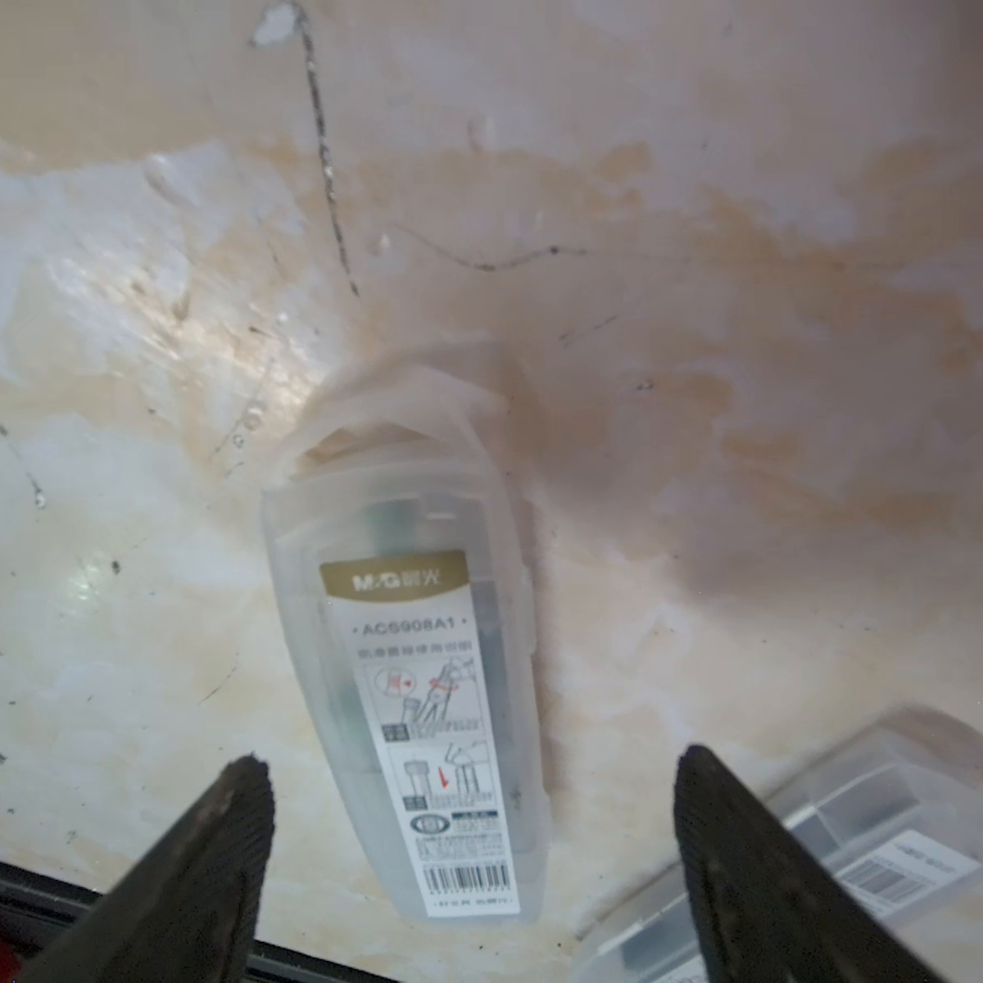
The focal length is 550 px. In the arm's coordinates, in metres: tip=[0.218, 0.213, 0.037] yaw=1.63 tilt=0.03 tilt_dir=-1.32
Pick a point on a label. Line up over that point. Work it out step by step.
Label: at (428, 688)
Going straight down, the gripper lands at: (480, 722)
Error right in the image: about -0.010 m
Error up in the image: about 0.009 m
Image right, in the arm's axes = (cos(yaw), sin(yaw)) = (cos(1.63), sin(1.63)) = (-0.059, 0.998)
Image up, in the arm's axes = (-sin(yaw), cos(yaw)) = (-0.998, -0.059)
Move = error right * image right + error up * image up = -0.010 * (-0.059, 0.998) + 0.009 * (-0.998, -0.059) = (-0.008, -0.011) m
Target = tip + move = (0.218, 0.213) + (-0.008, -0.011) = (0.210, 0.202) m
Distance to move = sqrt((-0.008)^2 + (-0.011)^2) = 0.014 m
Already lined up (within 0.02 m)? 0.014 < 0.02, so yes
